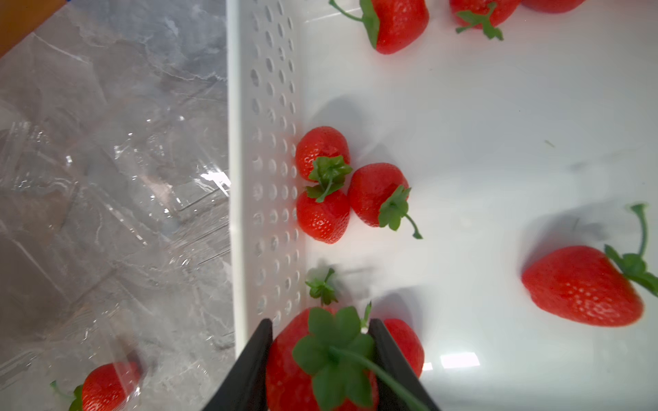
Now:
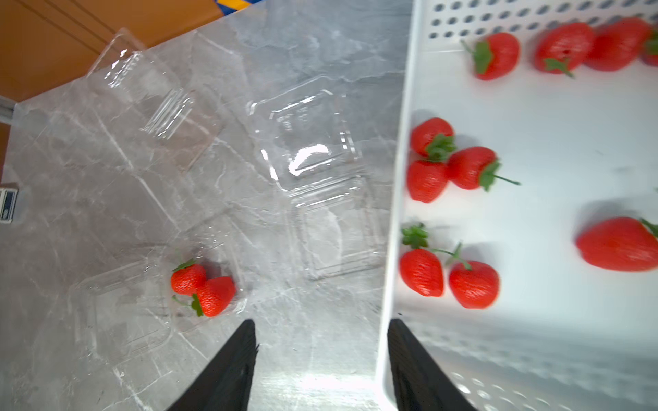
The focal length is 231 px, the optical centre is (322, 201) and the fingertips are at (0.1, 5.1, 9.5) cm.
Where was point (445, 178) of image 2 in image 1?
[342, 214]
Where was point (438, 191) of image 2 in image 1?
[338, 229]
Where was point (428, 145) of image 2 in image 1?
[311, 171]
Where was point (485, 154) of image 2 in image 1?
[388, 177]
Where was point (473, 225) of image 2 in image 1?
[392, 265]
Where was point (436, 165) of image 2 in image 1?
[320, 204]
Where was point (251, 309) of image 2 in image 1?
[160, 388]
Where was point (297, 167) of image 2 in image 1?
[180, 207]
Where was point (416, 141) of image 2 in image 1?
[301, 165]
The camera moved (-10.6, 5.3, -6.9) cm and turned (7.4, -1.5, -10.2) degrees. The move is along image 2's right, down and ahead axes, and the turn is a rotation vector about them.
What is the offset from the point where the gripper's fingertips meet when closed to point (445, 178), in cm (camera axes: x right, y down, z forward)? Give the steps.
In image 1: (342, 214)
Lens distortion: small
Without the rotation = (342, 214) rotated by (-7.4, 1.5, 10.2) degrees = (343, 248)
Shift in x = 343 - 445 = -102 px
Pixels from centre = 343 - 322 = 21 px
Depth = (focal length × move right - pixels from centre × move ahead) / shift = (231 × (-10.6) - 21 × (-6.9)) / (-102) = (-2448.6 - (-144.9)) / (-102) = -2303.7 / (-102) = 22.6 cm
Right of the camera ≈ 12.1 cm
Down from the camera ≈ -2.0 cm
From the fingertips = (right, down, depth) - fingertips = (12.1, -2.0, 22.6) - (0.1, 5.1, 9.5) = (12.0, -7.1, 13.1) cm
Between the fingers? no
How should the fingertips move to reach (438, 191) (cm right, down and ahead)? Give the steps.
In image 1: (338, 229)
Lens distortion: small
Without the rotation = (338, 229) rotated by (-7.4, 1.5, 10.2) degrees = (336, 263)
Shift in x = 336 - 438 = -102 px
Pixels from centre = 336 - 322 = 14 px
Depth = (focal length × move right - pixels from centre × move ahead) / shift = (231 × (-10.6) - 14 × (-6.9)) / (-102) = (-2448.6 - (-96.6)) / (-102) = -2352 / (-102) = 23.1 cm
Right of the camera = (x - centre x) × depth / focal length = (438 - 322) × 23.1 / 231 = 11.6 cm
Down from the camera = (y - centre y) × depth / focal length = (191 - 201) × 23.1 / 231 = -1.0 cm
From the fingertips = (right, down, depth) - fingertips = (11.6, -1.0, 23.1) - (0.1, 5.1, 9.5) = (11.5, -6.1, 13.6) cm
Between the fingers? no
